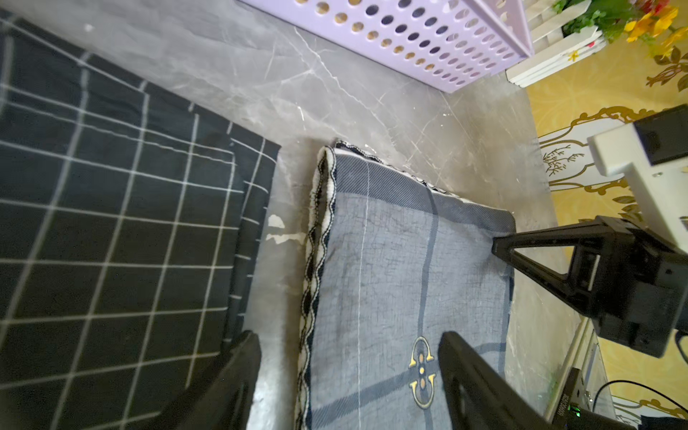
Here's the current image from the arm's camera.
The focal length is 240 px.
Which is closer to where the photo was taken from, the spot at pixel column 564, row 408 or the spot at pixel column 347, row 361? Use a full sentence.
The nearer to the camera, of the spot at pixel column 564, row 408 and the spot at pixel column 347, row 361, is the spot at pixel column 347, row 361.
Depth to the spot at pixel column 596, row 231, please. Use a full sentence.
Seen from the camera, the spot at pixel column 596, row 231 lies at a depth of 18.4 cm.
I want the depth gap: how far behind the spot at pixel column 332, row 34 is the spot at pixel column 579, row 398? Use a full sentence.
Subtracting the depth of the spot at pixel column 332, row 34 from that of the spot at pixel column 579, row 398 gives 18.9 cm.
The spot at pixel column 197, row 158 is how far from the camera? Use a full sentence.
From the look of it, the spot at pixel column 197, row 158 is 10.8 cm from the camera.
